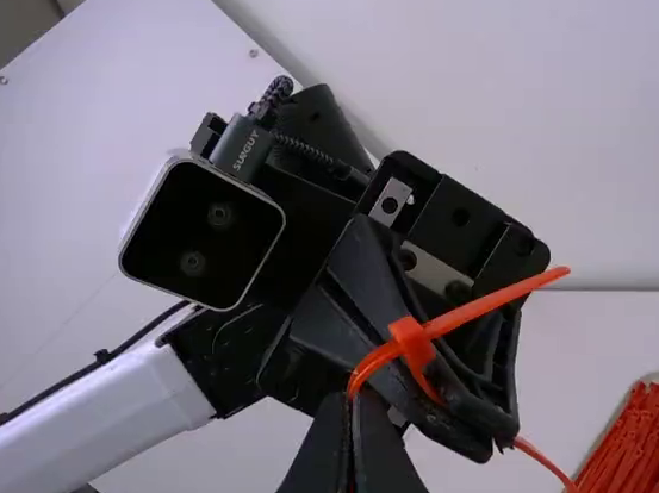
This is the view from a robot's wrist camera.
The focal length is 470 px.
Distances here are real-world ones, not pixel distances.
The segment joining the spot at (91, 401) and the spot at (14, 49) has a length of 224 cm.
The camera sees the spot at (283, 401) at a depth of 17 cm.
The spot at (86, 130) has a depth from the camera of 83 cm.
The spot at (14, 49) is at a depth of 196 cm.
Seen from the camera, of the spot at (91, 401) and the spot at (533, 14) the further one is the spot at (533, 14).
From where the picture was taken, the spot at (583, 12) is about 44 cm away.
